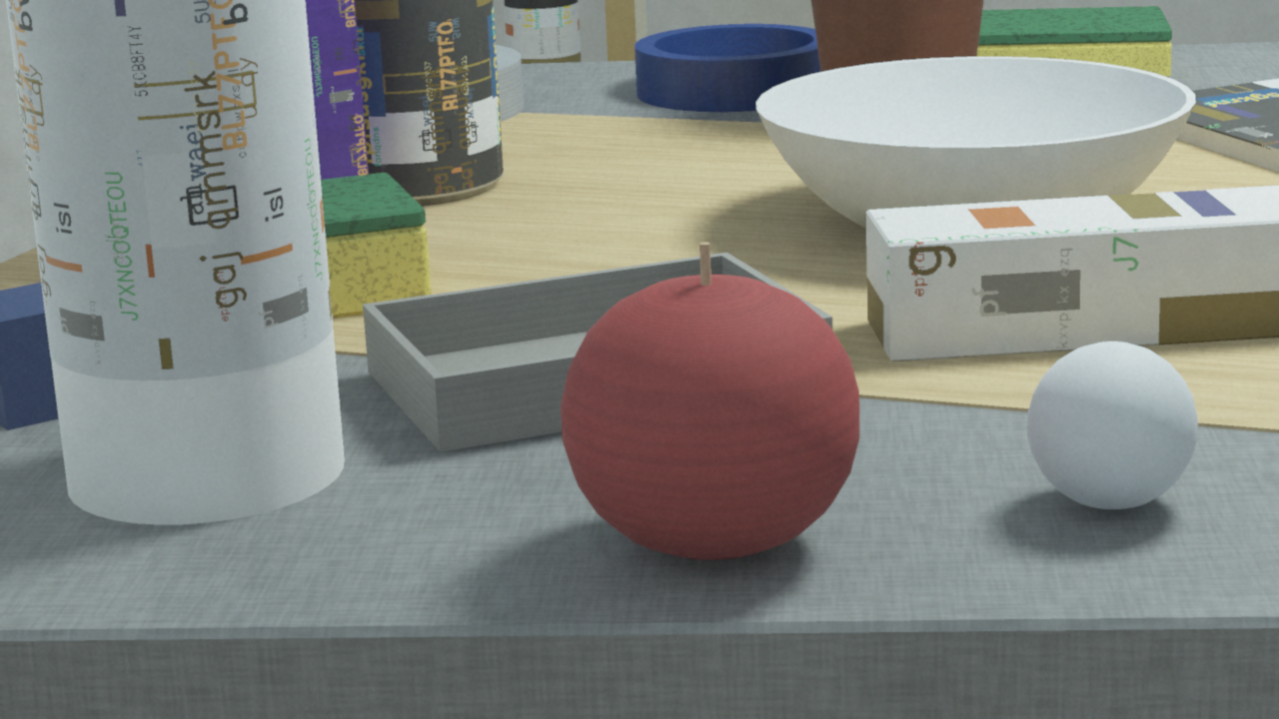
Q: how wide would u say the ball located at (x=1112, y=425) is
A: ~1.6 inches
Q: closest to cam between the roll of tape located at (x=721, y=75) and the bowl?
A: the bowl
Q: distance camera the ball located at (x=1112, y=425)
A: ~22.8 inches
